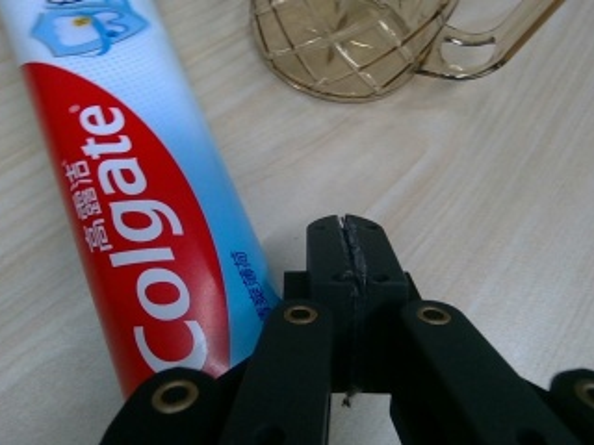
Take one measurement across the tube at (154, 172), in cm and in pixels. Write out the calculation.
Real span ≈ 3.9 cm
Edge pixels: (66, 201), (216, 152)
Apparent span = sqrt((216 - 66)^2 + (201 - 152)^2) = 158 px
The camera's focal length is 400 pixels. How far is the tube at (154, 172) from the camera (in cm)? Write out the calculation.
Depth = focal length * real span / apparent span = 400 * 3.9 / 158 = 9.9 cm
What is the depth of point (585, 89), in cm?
18.0
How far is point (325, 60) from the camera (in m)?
0.138
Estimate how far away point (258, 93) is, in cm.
14.8
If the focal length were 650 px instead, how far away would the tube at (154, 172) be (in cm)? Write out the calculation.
Depth = focal length * real span / apparent span = 650 * 3.9 / 158 = 16.0 cm
